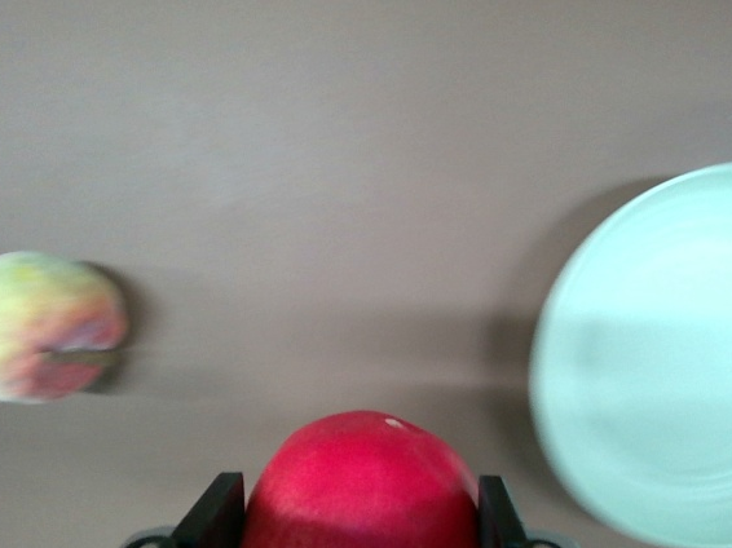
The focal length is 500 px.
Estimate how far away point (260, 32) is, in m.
0.28
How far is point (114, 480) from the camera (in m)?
0.32
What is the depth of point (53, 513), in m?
0.32
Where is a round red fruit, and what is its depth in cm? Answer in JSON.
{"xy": [357, 467], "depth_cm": 13.9}
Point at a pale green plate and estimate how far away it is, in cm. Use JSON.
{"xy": [686, 361], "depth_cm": 30.9}
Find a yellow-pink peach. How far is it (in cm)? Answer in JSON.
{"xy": [47, 327], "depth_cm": 23.8}
